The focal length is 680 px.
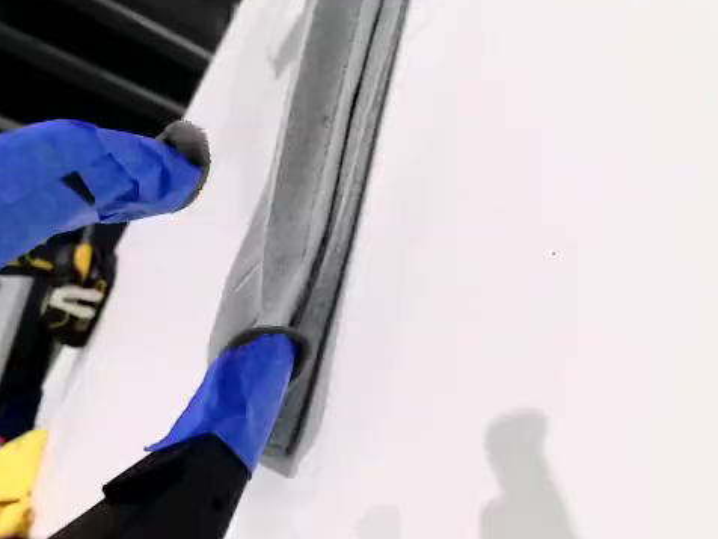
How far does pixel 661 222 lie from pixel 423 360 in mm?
86

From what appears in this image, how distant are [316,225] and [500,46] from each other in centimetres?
10.0

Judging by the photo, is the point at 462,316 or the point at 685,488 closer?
the point at 685,488

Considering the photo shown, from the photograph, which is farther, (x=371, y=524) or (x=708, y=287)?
(x=371, y=524)

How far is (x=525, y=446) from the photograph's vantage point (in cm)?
17.2

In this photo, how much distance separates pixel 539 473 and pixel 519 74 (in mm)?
132

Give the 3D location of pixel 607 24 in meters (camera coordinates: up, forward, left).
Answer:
(0.072, 0.204, -0.073)

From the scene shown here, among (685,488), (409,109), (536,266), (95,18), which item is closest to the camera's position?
(685,488)

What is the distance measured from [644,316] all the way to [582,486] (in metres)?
0.041

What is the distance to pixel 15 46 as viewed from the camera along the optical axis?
1461 millimetres

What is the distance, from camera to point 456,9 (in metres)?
0.288

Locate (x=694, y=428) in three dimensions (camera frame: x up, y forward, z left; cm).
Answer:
(-3.2, 13.9, -6.7)

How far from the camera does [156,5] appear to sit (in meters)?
1.557

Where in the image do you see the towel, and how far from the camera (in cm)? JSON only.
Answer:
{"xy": [314, 198], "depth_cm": 29.2}

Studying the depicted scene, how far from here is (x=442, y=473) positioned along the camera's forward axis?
0.637 feet

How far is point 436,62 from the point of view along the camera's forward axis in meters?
0.285

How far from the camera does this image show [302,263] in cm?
27.8

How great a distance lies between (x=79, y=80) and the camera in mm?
1551
